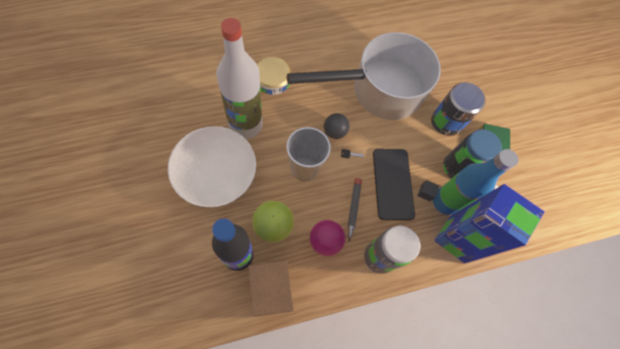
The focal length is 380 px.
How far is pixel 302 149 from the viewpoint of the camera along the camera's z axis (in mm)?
789

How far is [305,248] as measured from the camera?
753 millimetres

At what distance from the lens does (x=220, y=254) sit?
586 mm

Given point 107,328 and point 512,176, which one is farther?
point 512,176

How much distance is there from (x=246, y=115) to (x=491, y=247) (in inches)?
19.73

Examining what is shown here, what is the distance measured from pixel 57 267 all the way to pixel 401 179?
0.702 m

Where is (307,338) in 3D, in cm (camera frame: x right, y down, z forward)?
(-1.0, 64.4, 148.2)

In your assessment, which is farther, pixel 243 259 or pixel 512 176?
pixel 512 176

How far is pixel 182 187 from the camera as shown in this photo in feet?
2.453

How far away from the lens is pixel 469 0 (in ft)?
3.386

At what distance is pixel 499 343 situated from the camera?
1.542 metres

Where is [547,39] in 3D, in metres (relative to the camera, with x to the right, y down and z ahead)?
(0.612, -0.348, 1.004)

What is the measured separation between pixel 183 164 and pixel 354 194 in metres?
0.359

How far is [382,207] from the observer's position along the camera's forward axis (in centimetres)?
79.0

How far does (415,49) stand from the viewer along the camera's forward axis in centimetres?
87.3

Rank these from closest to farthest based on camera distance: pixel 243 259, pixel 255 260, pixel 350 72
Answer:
pixel 243 259 < pixel 255 260 < pixel 350 72

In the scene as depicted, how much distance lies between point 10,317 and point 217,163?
0.463 meters

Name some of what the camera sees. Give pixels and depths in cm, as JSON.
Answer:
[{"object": "bowl", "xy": [212, 166], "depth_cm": 79.4}, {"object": "box", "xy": [490, 225], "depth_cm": 60.7}, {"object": "can", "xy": [273, 75], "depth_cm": 85.3}, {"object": "phone", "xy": [393, 184], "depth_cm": 81.1}]
